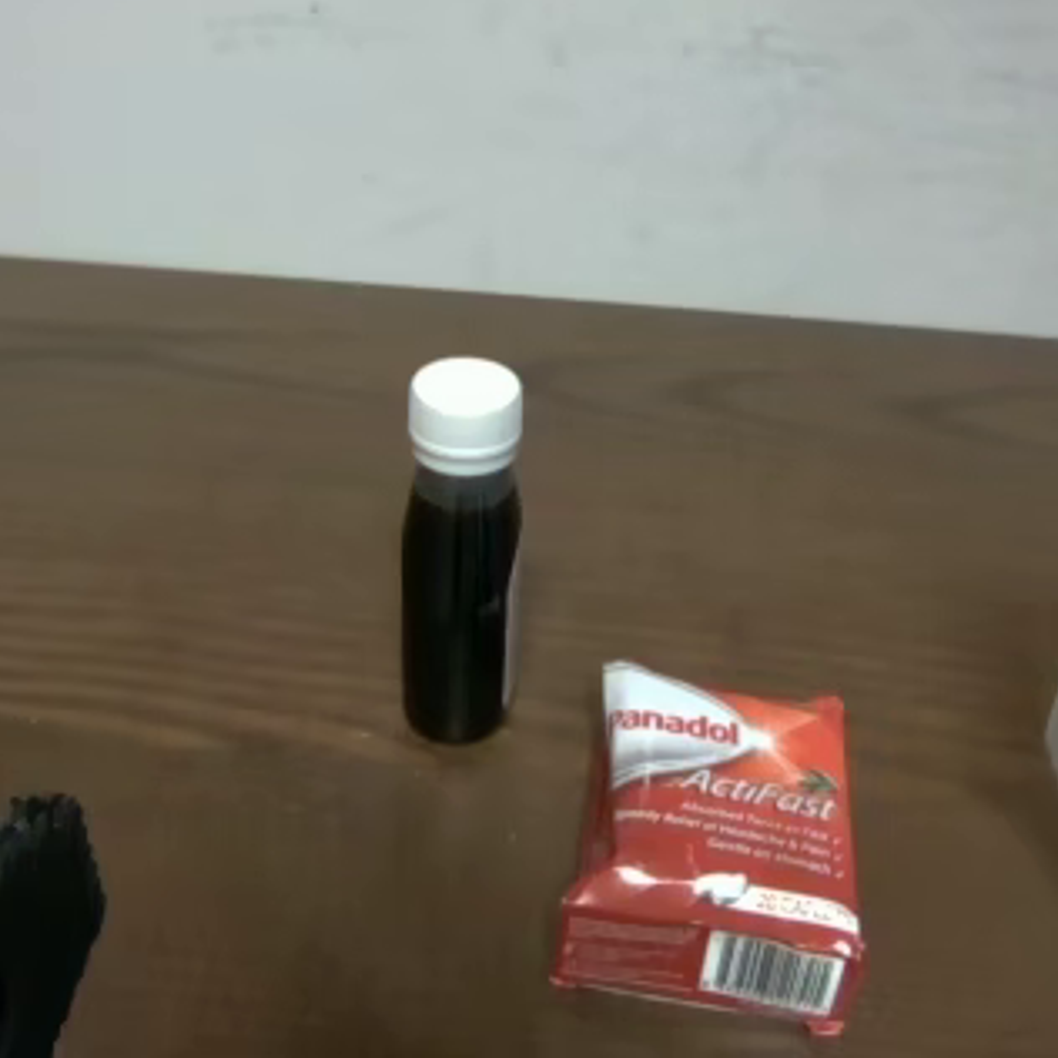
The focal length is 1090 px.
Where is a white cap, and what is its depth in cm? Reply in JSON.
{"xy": [467, 390], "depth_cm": 28.1}
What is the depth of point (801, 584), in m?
0.405
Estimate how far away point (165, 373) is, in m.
0.509
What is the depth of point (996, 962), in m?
0.277
